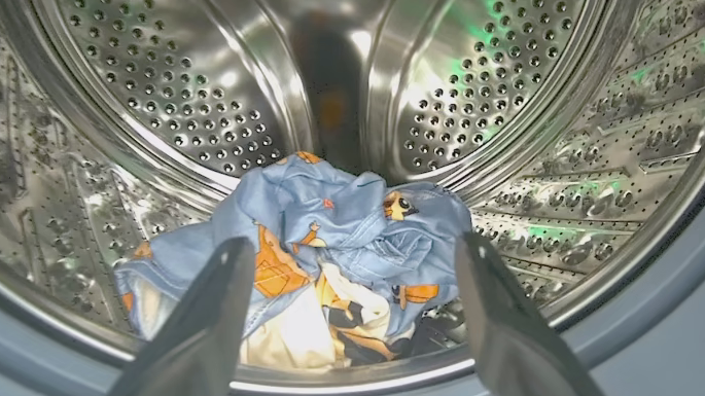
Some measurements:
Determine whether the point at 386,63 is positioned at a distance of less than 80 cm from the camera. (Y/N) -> Y.
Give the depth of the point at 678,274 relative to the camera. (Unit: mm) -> 166
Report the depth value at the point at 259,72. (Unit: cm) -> 39.3
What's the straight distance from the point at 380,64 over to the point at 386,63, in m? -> 0.005
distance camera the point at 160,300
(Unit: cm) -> 26.6
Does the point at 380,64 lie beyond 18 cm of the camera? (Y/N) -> Y.
